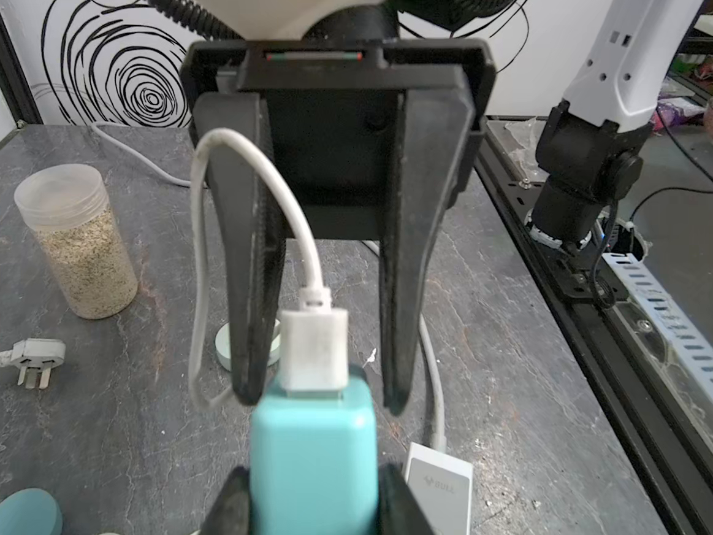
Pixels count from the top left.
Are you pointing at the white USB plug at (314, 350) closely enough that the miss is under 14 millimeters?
no
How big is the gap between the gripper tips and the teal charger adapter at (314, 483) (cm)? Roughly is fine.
2 centimeters
